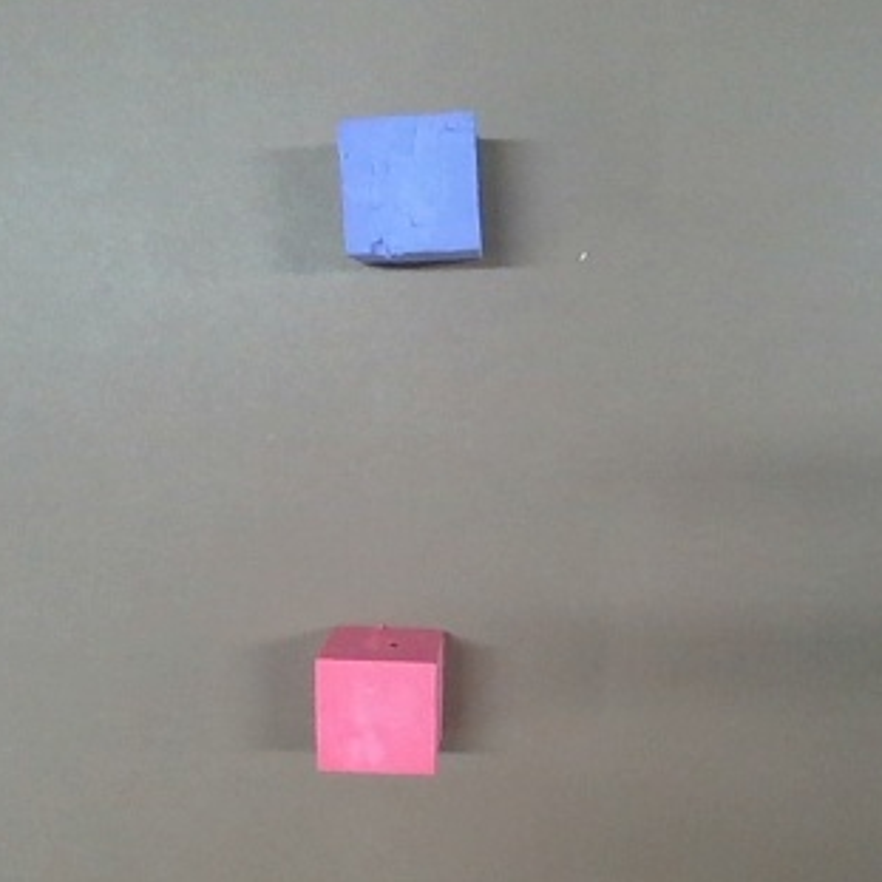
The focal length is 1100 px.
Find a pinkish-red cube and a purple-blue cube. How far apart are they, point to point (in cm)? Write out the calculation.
Pinkish-red cube: pixel (375, 699), depth ≈ 54.4 cm
Purple-blue cube: pixel (412, 185), depth ≈ 48.9 cm
Gap across the image ≈ 23.5 cm
Depth gap = 54.4 - 48.9 = 5.5 cm
Straight-line distance = sqrt(gap across the image^2 + depth gap^2) = sqrt(23.5^2 + 5.5^2) = 24.1 cm
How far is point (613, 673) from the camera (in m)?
0.597
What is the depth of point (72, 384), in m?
0.572
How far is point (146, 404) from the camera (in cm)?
57.3
